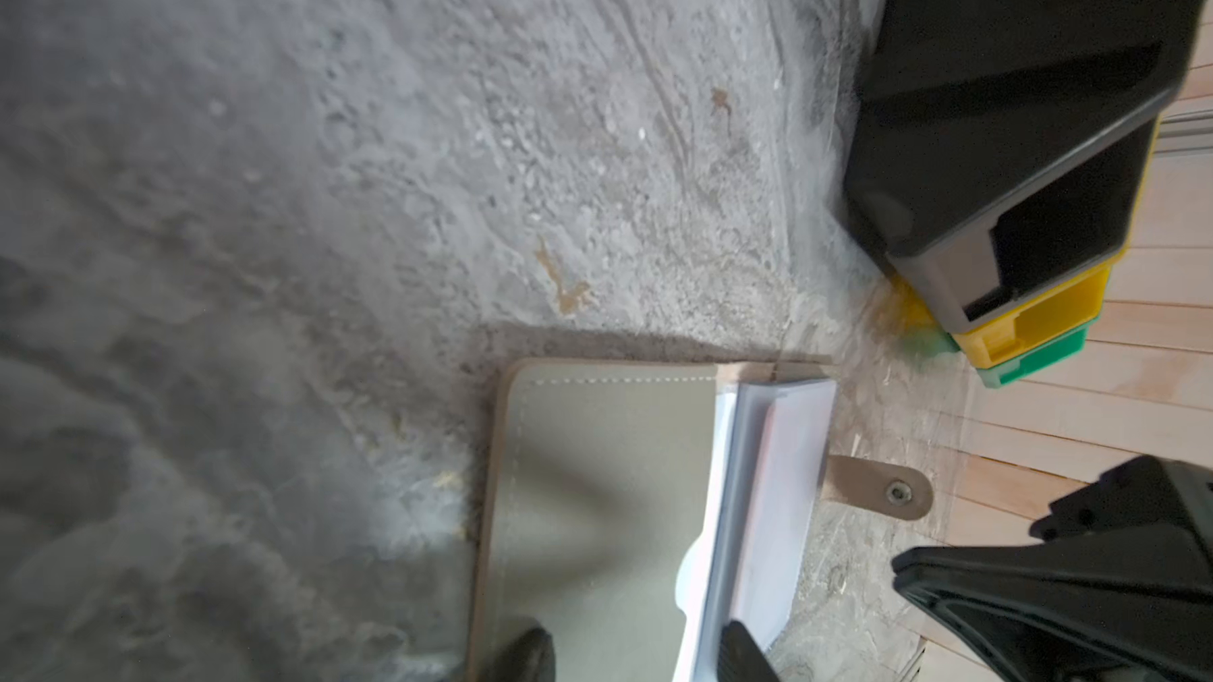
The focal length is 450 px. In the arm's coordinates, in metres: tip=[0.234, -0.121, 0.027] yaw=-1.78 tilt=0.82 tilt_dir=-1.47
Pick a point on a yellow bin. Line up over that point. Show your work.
Yellow bin: at (1073, 311)
Going straight down, the gripper lands at: (590, 623)
Gap right in the image ≈ 0.343 m
Gap up in the image ≈ 0.050 m
Image right, in the arm's axes = (cos(yaw), sin(yaw)) = (cos(-1.78), sin(-1.78)) = (-0.208, -0.978)
Image up, in the arm's axes = (-sin(yaw), cos(yaw)) = (0.978, -0.208)
Move = gap right × image right + gap up × image up = 0.343 × (-0.208, -0.978) + 0.050 × (0.978, -0.208) = (-0.022, -0.346) m
New position = tip + move = (0.234, -0.121) + (-0.022, -0.346) = (0.212, -0.467) m
Length of the move = √((-0.022)² + (-0.346)²) = 0.347 m
Lined up to begin with (within 0.02 m)? 0.347 ≥ 0.02, so no
